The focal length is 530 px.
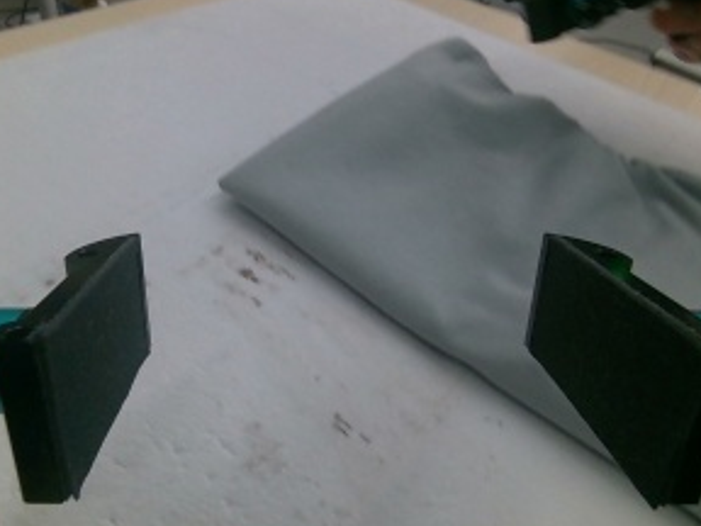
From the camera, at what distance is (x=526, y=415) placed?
0.213m

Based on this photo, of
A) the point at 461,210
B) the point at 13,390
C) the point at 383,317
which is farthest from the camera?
the point at 461,210

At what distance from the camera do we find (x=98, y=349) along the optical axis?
0.262ft

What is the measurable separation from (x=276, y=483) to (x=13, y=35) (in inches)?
16.57

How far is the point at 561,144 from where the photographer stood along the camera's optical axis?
325mm

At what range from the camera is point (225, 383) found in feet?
0.652

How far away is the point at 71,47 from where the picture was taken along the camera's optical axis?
364 mm

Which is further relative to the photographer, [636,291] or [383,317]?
[383,317]

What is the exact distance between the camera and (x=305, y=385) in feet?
0.671

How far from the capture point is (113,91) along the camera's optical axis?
33.1cm

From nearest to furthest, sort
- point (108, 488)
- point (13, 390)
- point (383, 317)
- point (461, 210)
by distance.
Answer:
point (13, 390), point (108, 488), point (383, 317), point (461, 210)

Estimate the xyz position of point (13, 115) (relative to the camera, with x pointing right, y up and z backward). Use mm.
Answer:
(-203, 89, -297)

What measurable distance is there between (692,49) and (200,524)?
1.089 feet

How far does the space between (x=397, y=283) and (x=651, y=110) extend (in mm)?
298

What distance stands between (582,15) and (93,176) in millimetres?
254

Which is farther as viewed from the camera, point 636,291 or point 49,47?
point 49,47

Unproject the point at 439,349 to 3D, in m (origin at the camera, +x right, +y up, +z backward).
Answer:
(0.036, -0.036, -0.226)

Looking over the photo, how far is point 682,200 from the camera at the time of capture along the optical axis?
319 millimetres

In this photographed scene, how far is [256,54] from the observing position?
39.6 centimetres

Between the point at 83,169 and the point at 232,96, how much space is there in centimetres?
11.7

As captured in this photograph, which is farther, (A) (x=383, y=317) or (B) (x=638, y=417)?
(A) (x=383, y=317)

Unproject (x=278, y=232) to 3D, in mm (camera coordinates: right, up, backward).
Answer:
(-37, 15, -262)

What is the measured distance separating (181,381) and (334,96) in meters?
0.240
